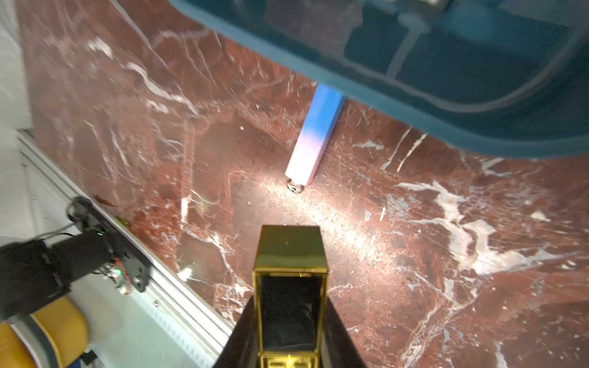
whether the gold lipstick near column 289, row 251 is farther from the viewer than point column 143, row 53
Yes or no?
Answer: no
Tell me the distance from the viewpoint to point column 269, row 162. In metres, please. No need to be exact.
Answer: about 0.19 metres
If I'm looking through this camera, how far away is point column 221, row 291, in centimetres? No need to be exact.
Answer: about 27 centimetres
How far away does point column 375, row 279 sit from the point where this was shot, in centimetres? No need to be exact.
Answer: about 18 centimetres
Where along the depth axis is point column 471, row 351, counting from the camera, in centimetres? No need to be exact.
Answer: about 16 centimetres
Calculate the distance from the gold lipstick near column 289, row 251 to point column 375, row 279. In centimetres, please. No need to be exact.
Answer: about 14 centimetres
